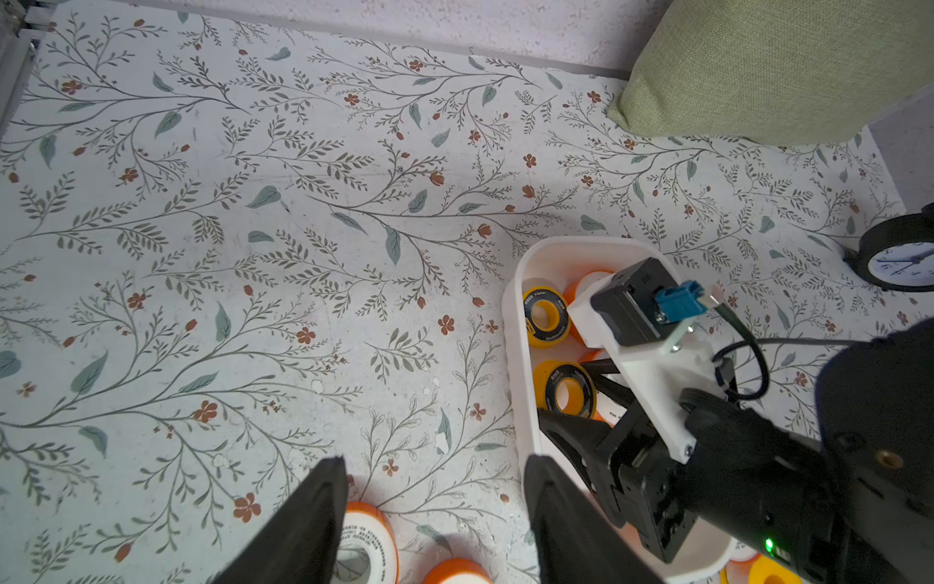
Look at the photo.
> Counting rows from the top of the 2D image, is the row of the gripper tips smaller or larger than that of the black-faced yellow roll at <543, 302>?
Larger
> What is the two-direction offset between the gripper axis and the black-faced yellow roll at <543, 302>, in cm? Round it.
Right by 9 cm, then down by 7 cm
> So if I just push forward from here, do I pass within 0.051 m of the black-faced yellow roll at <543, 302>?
No
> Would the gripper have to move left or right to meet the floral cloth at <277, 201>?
Left
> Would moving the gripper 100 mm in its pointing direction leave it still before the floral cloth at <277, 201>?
Yes
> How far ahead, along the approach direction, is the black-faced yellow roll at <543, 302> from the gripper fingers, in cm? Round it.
21 cm
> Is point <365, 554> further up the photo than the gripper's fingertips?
No
